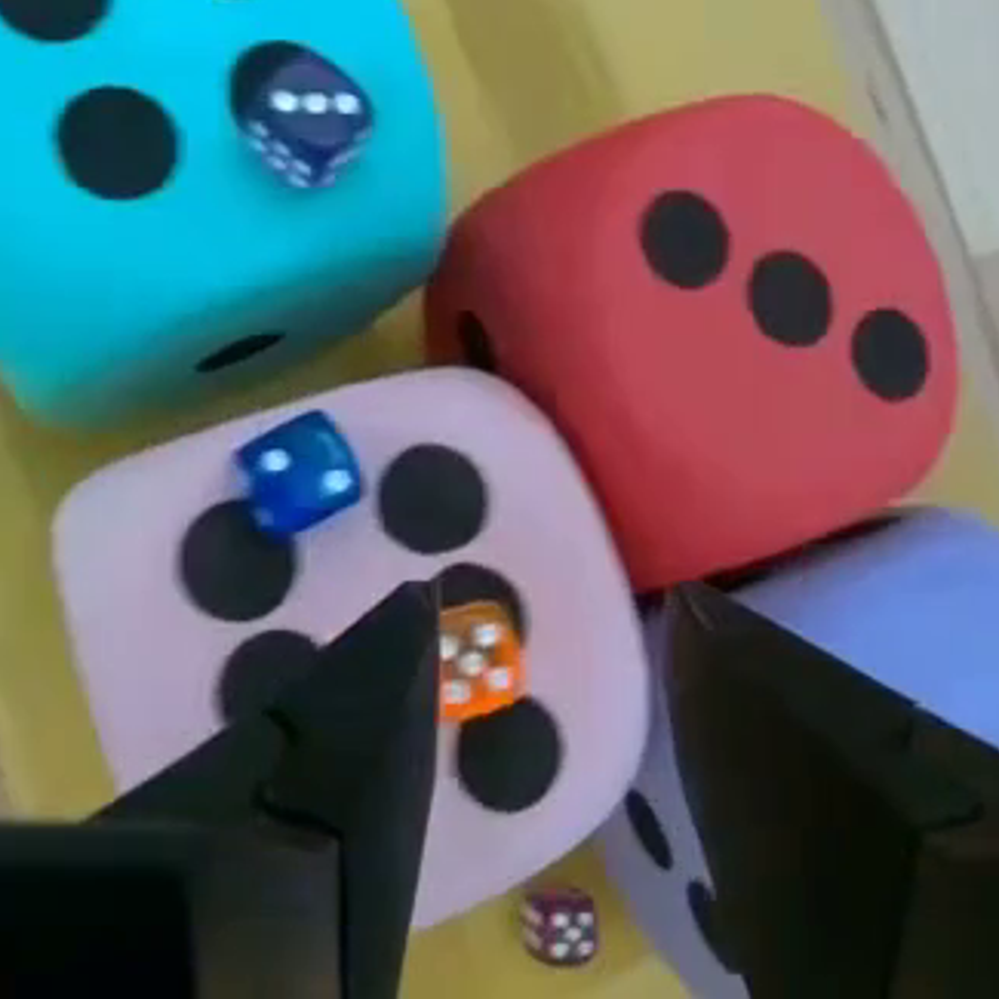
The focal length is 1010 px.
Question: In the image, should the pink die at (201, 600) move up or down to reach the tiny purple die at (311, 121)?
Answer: up

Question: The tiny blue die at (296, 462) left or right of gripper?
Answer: left

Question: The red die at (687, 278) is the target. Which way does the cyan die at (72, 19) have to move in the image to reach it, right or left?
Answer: right

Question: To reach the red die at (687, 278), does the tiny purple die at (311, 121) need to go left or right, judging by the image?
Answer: right

